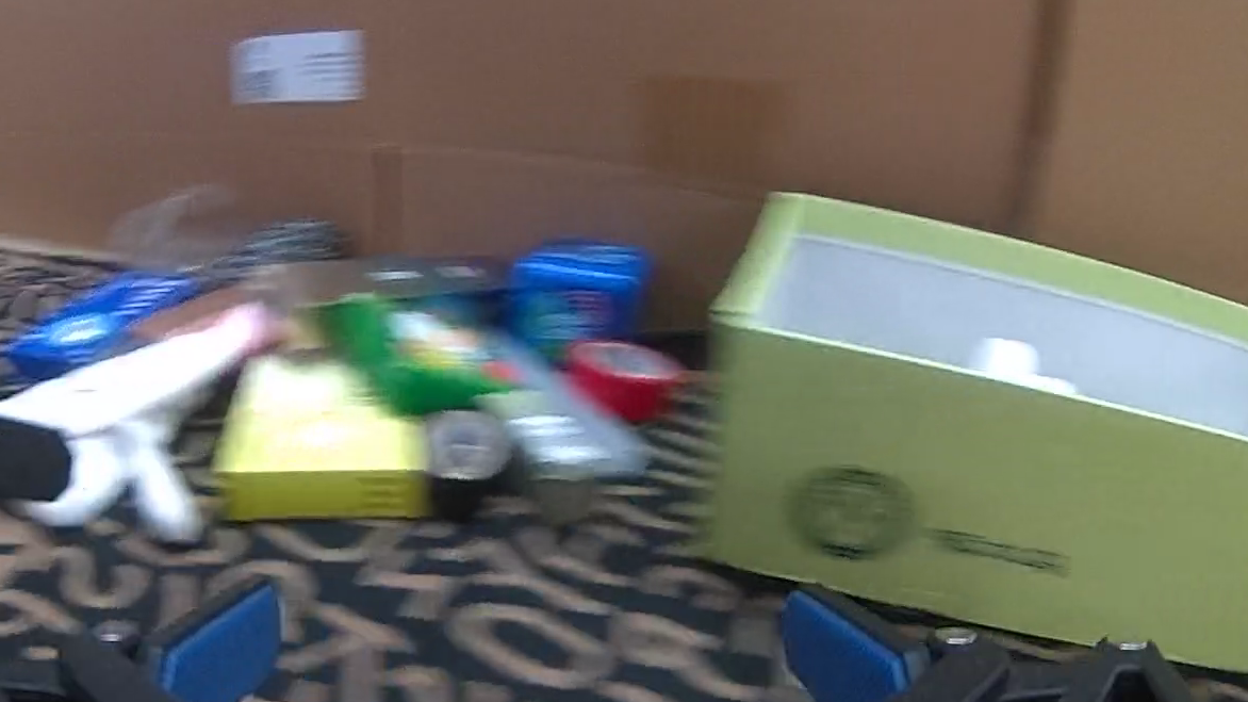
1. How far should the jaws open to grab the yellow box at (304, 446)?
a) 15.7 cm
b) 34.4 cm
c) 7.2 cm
c
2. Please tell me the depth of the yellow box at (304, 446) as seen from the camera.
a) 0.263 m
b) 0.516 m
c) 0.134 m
a
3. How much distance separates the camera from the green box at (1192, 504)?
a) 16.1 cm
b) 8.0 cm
a
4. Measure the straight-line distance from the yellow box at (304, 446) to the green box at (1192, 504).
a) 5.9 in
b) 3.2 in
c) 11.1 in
c
